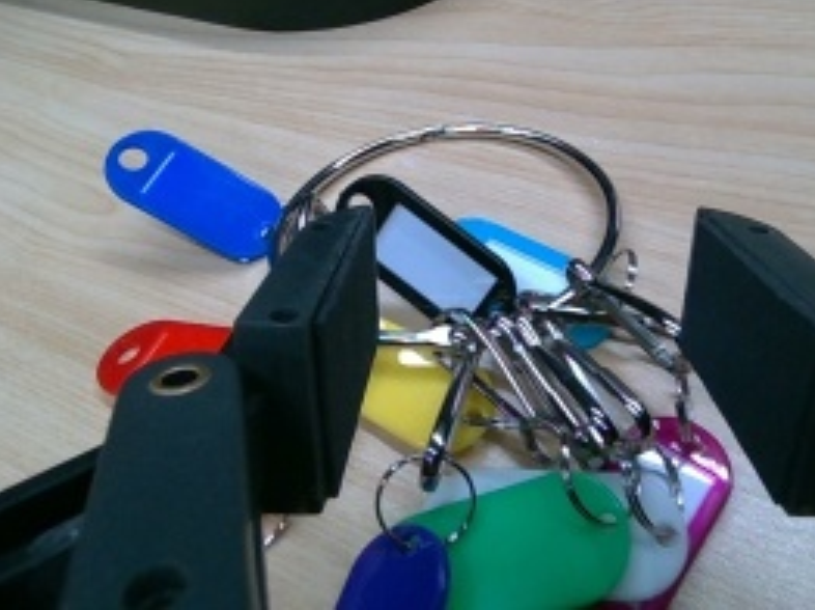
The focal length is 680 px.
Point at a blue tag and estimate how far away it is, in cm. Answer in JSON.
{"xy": [191, 194], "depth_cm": 16.8}
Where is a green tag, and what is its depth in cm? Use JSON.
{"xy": [527, 552], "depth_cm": 11.0}
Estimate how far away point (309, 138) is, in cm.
20.9
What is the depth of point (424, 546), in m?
0.112
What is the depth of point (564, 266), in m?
0.153
